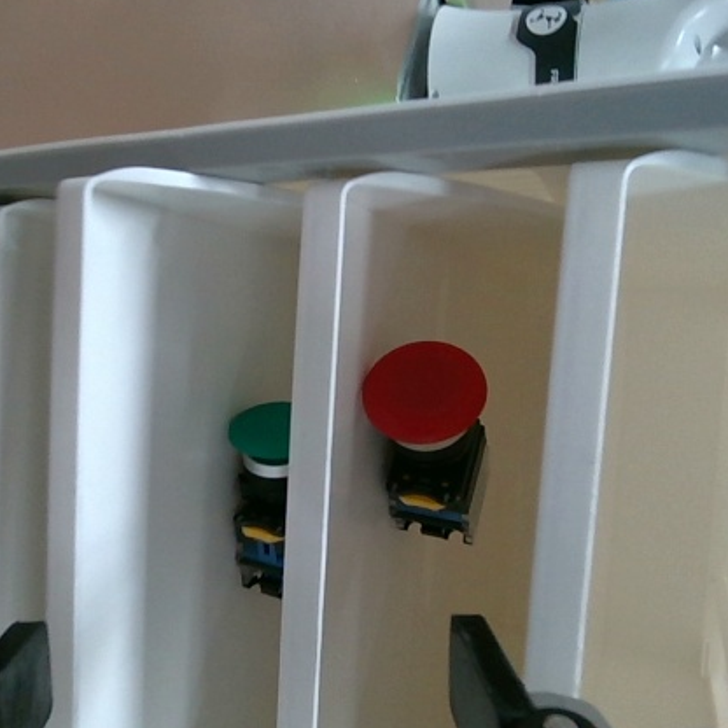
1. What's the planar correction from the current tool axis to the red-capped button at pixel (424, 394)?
50 millimetres right, 53 millimetres up.
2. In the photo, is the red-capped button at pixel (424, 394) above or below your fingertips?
Above.
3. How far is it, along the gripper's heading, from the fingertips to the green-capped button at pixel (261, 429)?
About 103 millimetres.
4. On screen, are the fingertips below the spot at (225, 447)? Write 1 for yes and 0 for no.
1.
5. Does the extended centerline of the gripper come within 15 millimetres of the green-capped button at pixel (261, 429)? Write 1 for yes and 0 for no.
0
